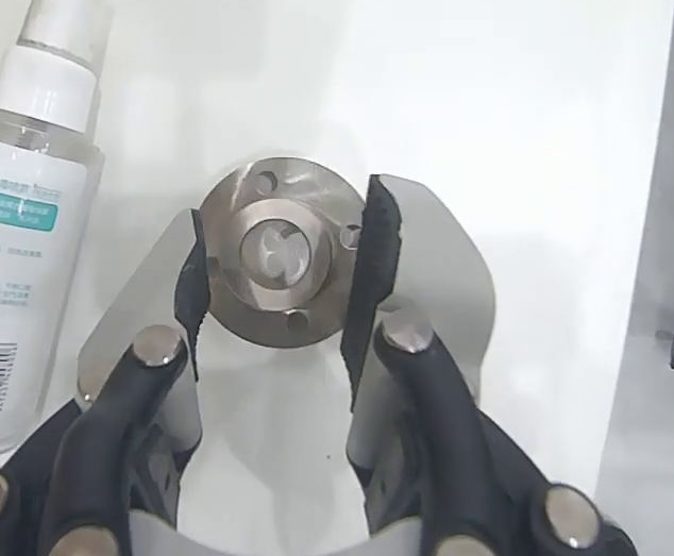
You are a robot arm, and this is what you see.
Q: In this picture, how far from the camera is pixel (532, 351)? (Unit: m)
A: The camera sees pixel (532, 351) at a depth of 0.156 m.
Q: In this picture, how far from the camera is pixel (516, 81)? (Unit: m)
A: The camera sees pixel (516, 81) at a depth of 0.147 m.
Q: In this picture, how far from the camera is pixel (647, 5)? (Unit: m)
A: The camera sees pixel (647, 5) at a depth of 0.143 m.
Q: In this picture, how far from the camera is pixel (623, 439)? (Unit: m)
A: The camera sees pixel (623, 439) at a depth of 0.801 m.
